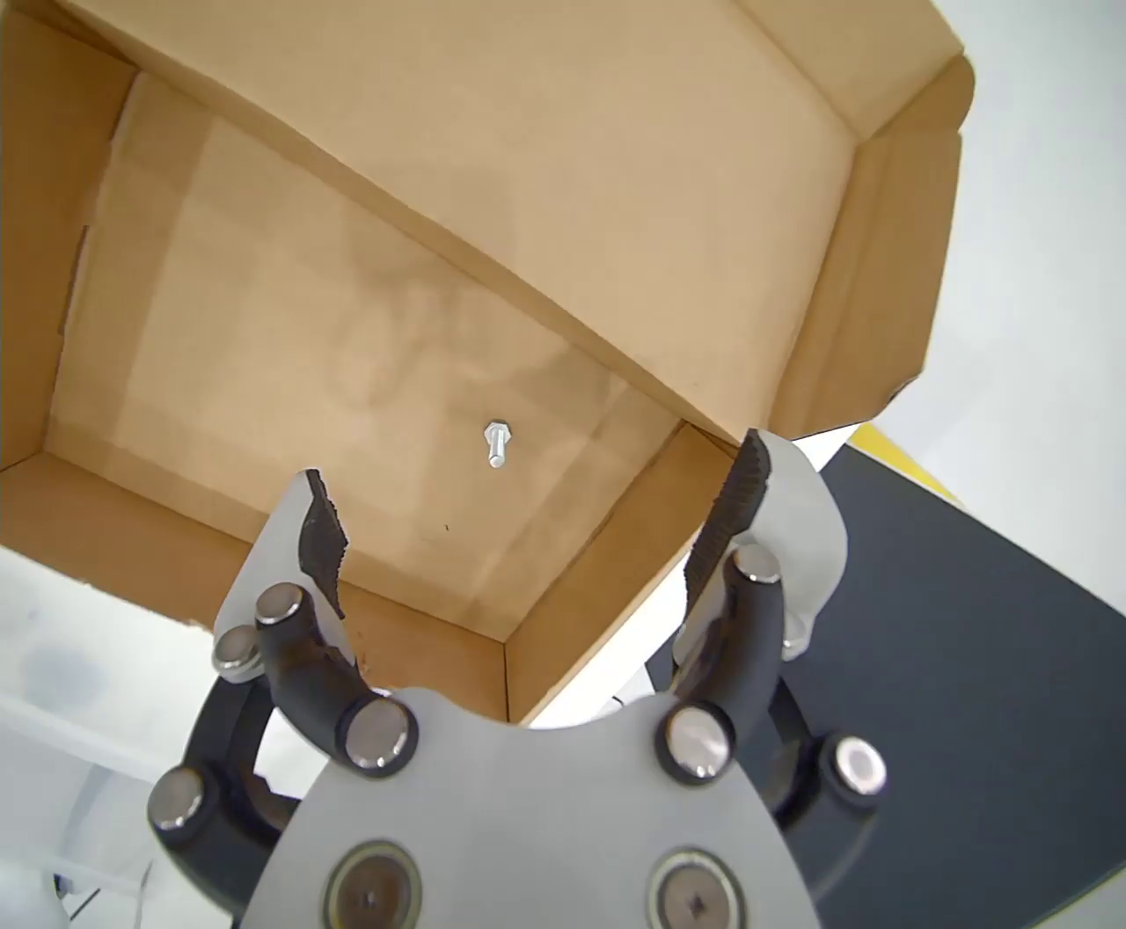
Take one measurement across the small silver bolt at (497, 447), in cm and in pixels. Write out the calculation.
True size ~ 2.7 cm
Opposite edges: (497, 420), (497, 468)
Size in the image = 468 - 420 = 48 px
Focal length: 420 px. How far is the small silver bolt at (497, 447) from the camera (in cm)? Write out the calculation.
Depth = focal length * true size / size in the image = 420 * 2.7 / 48 = 23.6 cm
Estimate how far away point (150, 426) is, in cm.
22.1
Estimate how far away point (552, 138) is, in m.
0.152
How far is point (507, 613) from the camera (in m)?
0.293
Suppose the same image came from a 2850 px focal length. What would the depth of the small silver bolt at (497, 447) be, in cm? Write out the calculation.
Depth = focal length * true size / size in the image = 2850 * 2.7 / 48 = 160.3 cm
